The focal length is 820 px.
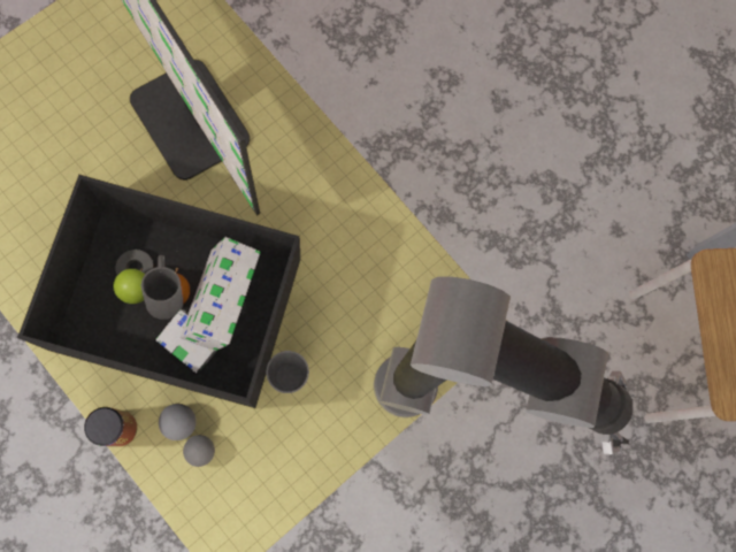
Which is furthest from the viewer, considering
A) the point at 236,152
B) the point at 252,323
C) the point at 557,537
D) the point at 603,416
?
the point at 557,537

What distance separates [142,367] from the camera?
1.531 meters

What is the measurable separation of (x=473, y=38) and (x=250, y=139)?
4.324 ft

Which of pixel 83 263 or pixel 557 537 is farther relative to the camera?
pixel 557 537

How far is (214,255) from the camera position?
1.451 m

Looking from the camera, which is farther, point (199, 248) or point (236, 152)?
point (199, 248)

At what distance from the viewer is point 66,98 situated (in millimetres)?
1638

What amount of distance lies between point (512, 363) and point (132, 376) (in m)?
0.850

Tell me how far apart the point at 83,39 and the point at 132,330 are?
0.611 metres

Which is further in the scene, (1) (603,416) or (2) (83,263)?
(2) (83,263)

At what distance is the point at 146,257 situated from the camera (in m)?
1.557

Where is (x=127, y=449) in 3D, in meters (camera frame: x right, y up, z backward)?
(-0.440, -0.316, -1.500)

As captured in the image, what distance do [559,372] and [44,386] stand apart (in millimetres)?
1808

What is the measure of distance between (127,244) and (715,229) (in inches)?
74.35

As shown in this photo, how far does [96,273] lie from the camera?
156.3 centimetres

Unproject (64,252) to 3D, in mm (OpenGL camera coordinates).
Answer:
(-536, 42, -1452)

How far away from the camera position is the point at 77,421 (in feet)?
7.731

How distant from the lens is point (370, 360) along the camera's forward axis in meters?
1.565

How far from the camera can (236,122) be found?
1640 millimetres

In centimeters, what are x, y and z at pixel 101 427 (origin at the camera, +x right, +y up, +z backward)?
(-45.0, -25.6, -138.7)

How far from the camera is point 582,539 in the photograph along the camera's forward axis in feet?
7.804

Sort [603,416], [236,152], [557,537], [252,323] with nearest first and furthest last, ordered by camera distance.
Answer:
1. [603,416]
2. [236,152]
3. [252,323]
4. [557,537]

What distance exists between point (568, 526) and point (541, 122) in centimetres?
125.6
